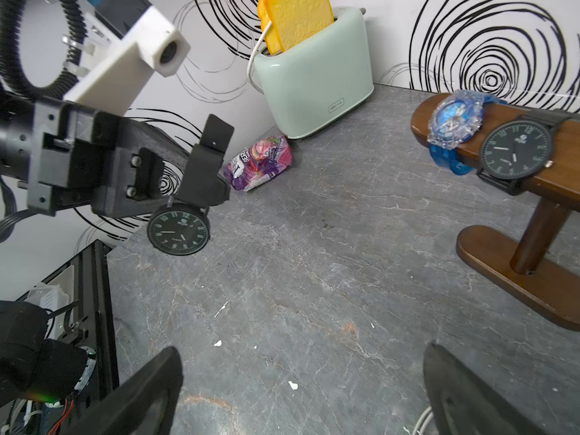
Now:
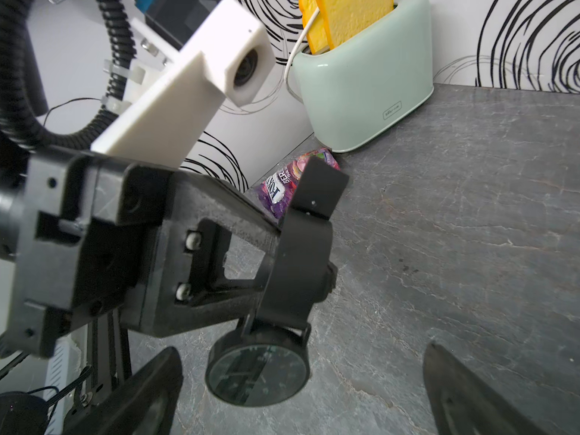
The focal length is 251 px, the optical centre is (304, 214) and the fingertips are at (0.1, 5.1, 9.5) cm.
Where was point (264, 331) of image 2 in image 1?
[181, 206]
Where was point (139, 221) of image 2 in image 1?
[102, 144]
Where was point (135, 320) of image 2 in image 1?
[100, 207]
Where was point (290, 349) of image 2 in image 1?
[197, 216]
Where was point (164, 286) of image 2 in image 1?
[118, 186]
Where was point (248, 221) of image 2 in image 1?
[171, 150]
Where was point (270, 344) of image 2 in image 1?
[185, 211]
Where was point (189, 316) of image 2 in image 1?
[135, 206]
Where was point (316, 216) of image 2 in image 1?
[214, 150]
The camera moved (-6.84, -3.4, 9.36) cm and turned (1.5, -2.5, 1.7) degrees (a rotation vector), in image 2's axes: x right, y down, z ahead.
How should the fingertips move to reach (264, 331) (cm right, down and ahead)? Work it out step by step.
In image 1: (181, 206)
Lens distortion: small, but non-square pixels can throw off triangulation
Depth by eye ≈ 9.3 cm
Right of the camera ≈ -1.5 cm
Down from the camera ≈ 4.0 cm
From the fingertips = (right, down, depth) - fingertips = (-1.5, 4.0, 9.3) - (0.1, 5.1, 9.5) = (-1.6, -1.1, -0.2) cm
Would the fingertips close on that exact spot? maybe
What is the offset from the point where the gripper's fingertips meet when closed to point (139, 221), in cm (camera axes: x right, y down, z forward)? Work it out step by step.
In image 1: (102, 144)
Lens distortion: small, but non-square pixels can throw off triangulation
Depth by eye ≈ 9.0 cm
Right of the camera = (x - centre x) · depth / focal length = (139 - 304) · 9.0 / 251 = -5.9 cm
Down from the camera = (y - centre y) · depth / focal length = (221 - 214) · 9.0 / 251 = 0.3 cm
From the fingertips = (right, down, depth) - fingertips = (-5.9, 0.3, 9.0) - (0.1, 5.1, 9.5) = (-6.0, -4.8, -0.5) cm
Would the fingertips close on that exact spot? no
